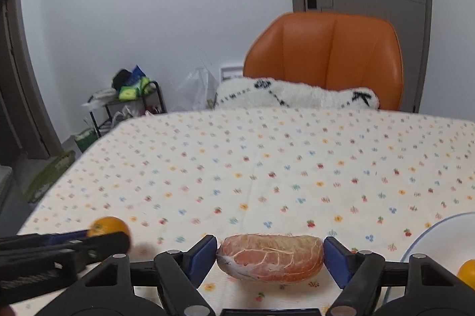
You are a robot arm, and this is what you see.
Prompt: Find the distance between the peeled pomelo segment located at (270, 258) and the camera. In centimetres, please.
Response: 12.4 centimetres, roughly.

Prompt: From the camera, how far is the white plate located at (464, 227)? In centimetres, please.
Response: Roughly 15.1 centimetres from the viewpoint.

